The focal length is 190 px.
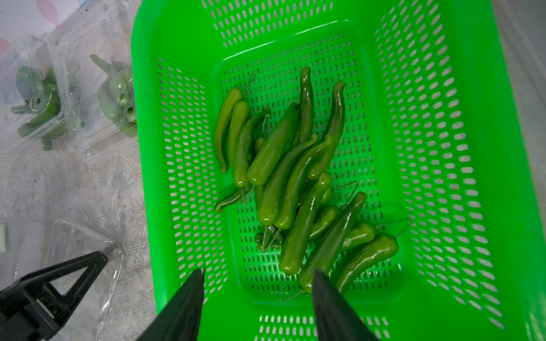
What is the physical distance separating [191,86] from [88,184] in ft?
0.845

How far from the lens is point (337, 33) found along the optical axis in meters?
0.226

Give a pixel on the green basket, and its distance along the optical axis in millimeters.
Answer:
(472, 88), 123 millimeters

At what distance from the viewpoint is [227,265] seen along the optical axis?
0.241 m

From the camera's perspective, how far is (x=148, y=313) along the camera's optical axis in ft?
0.947

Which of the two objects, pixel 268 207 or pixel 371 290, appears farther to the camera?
pixel 371 290

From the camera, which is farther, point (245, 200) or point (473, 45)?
point (245, 200)

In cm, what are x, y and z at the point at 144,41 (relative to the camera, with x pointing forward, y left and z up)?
(18.7, 11.6, 11.8)

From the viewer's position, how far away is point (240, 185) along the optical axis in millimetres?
200

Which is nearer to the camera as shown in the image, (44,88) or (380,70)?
(380,70)

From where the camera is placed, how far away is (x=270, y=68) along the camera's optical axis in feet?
0.806

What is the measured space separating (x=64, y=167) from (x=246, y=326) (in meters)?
0.398

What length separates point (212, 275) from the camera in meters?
0.218

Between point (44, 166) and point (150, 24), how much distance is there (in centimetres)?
36.5

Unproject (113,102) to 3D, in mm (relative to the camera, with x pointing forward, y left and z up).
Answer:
(267, 209, 89)

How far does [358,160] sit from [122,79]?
0.311 meters

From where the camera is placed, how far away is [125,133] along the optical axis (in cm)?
29.3

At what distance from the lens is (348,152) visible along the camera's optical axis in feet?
0.722
